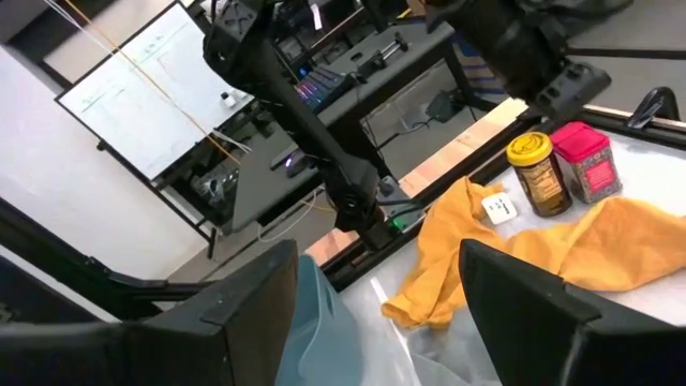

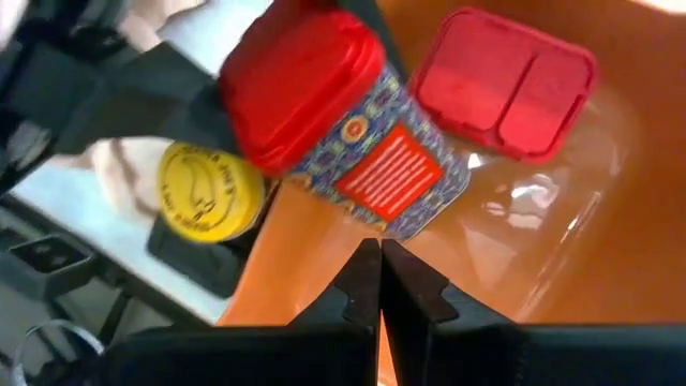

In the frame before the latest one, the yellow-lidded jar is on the right.
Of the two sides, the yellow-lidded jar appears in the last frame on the left.
